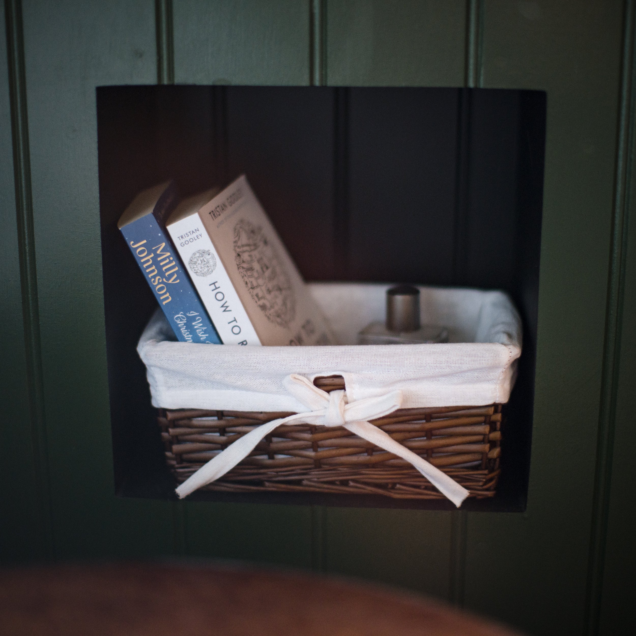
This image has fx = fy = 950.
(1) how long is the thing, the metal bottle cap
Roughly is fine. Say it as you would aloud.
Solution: forty-three millimetres
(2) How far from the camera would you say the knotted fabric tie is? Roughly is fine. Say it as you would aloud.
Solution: seven hundred twenty-three millimetres
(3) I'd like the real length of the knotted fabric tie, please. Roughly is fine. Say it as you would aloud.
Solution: two hundred twenty-two millimetres
